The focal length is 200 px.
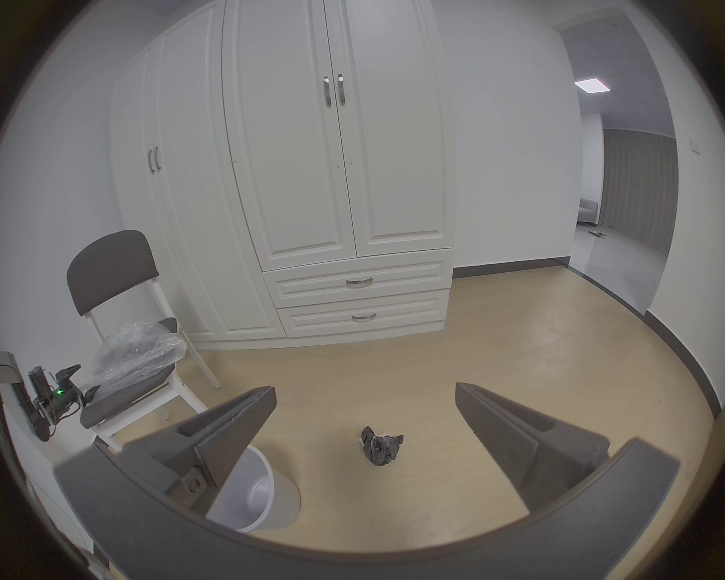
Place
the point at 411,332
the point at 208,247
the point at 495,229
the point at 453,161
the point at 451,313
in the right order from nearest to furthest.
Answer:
the point at 453,161
the point at 208,247
the point at 411,332
the point at 451,313
the point at 495,229

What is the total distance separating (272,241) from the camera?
70.2 centimetres

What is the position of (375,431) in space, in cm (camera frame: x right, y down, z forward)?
(4.4, 47.8, 57.9)

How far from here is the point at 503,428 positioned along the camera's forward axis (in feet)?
0.175

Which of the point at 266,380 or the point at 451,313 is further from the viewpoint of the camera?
the point at 451,313

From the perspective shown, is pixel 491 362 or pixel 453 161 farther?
pixel 491 362

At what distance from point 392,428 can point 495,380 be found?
17.92 inches

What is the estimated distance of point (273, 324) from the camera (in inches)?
35.43

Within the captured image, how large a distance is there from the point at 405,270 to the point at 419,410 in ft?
1.763

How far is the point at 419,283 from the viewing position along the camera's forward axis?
0.814 meters

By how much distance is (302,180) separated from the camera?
605 mm

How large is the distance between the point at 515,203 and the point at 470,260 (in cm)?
56.0

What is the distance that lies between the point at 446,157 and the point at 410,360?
824 millimetres

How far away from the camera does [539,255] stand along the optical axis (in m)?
1.352

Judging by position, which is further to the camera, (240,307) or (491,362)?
(240,307)

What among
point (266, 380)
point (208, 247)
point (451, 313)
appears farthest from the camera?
point (451, 313)

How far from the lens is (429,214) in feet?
2.232

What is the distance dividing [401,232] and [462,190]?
782mm

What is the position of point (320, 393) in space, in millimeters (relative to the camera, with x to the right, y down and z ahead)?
(-175, 420, 735)

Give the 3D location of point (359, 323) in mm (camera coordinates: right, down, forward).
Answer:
(-17, 156, 914)

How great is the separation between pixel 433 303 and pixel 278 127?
93.1cm

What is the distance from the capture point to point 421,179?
61.9cm

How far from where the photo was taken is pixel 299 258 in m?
0.740
